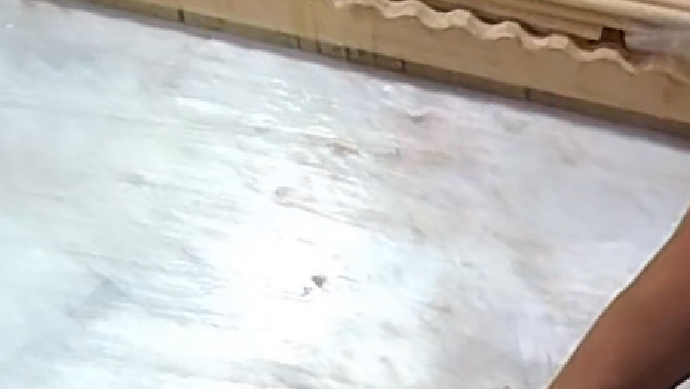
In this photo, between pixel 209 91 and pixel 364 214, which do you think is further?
pixel 209 91

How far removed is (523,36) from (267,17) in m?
0.23

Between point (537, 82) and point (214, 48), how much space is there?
0.944 feet

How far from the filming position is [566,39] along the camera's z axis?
739mm

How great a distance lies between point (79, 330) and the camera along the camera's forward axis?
69.3cm

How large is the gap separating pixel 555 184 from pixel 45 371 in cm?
39.5

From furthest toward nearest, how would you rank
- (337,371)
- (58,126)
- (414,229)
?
1. (58,126)
2. (414,229)
3. (337,371)

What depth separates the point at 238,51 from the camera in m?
0.85

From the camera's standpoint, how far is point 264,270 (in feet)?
2.31

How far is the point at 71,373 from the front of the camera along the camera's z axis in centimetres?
67.3

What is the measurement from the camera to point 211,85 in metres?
0.83

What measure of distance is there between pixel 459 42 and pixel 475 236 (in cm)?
17.2

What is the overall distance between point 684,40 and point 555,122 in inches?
5.04

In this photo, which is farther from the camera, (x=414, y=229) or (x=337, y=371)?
(x=414, y=229)

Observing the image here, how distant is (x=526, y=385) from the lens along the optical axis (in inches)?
25.11

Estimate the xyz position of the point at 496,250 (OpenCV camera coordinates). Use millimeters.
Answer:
(116, 43, 706)

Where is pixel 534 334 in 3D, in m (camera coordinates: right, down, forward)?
(0.137, 0.101, 0.662)

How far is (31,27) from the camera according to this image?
87.5 centimetres

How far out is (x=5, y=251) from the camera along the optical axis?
0.74 metres

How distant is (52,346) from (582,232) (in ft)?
1.28

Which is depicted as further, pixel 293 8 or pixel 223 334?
pixel 293 8

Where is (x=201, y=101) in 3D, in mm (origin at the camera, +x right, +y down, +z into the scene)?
(-118, -78, 816)

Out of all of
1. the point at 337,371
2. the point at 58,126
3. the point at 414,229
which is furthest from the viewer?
the point at 58,126
